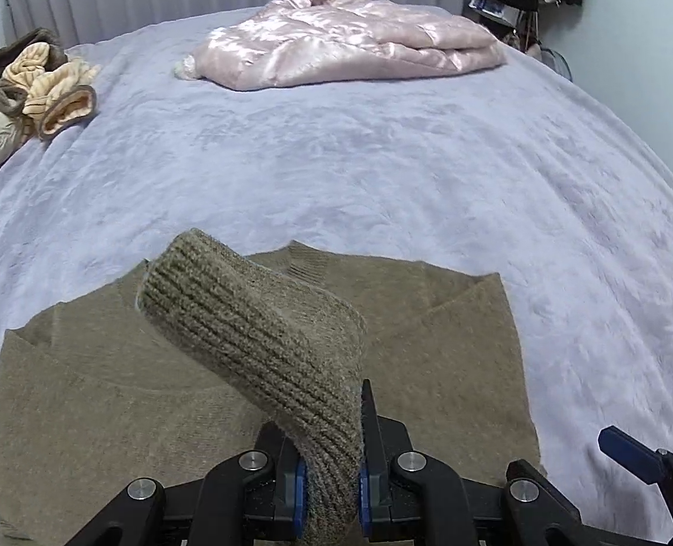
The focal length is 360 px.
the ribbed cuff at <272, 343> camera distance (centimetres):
7.9
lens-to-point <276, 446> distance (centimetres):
8.3
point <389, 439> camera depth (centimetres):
8.5
